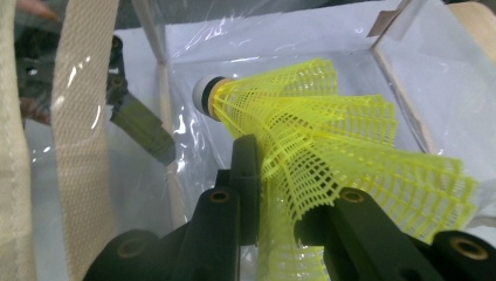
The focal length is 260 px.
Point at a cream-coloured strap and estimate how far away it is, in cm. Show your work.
Pixel: (83, 54)
Edge pixels: (53, 139), (105, 140)
Apparent span = √((105 − 53)² + (140 − 139)²) = 52 px
Physical span ≈ 1.9 cm
Depth = focal length × physical span ÷ apparent span = 260 × 1.9 ÷ 52 = 9.5 cm
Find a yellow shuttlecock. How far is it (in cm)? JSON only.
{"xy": [307, 159], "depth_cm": 8.3}
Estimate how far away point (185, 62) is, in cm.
27.0
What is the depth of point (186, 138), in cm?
23.2
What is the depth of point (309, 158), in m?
0.083
